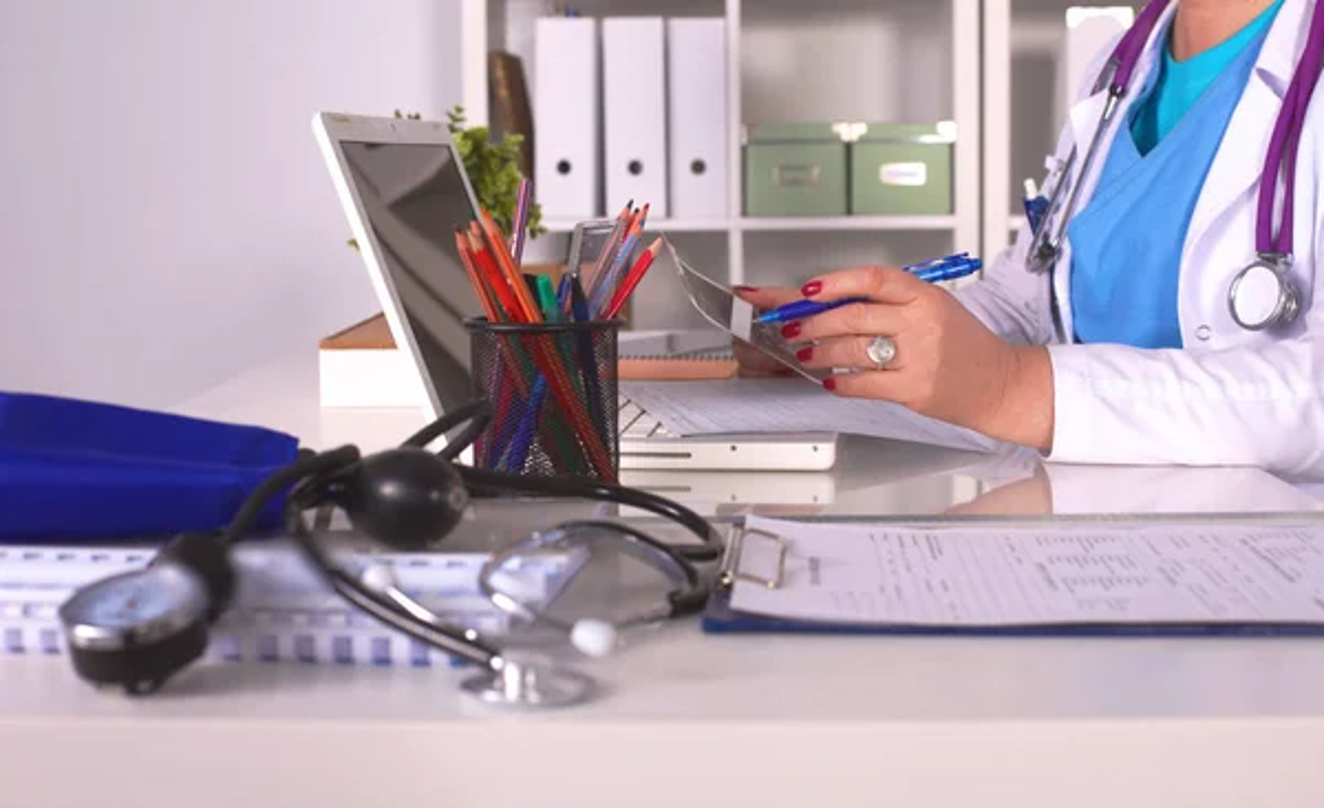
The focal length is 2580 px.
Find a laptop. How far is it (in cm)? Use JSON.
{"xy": [438, 285], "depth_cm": 176.0}
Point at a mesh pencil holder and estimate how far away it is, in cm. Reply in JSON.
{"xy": [548, 398], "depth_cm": 148.4}
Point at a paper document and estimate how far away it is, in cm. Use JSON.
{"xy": [788, 413], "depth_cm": 179.6}
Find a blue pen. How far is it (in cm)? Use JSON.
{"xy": [916, 270], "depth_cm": 186.0}
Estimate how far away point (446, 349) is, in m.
1.72
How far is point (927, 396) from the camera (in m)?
1.66
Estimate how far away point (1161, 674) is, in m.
1.19
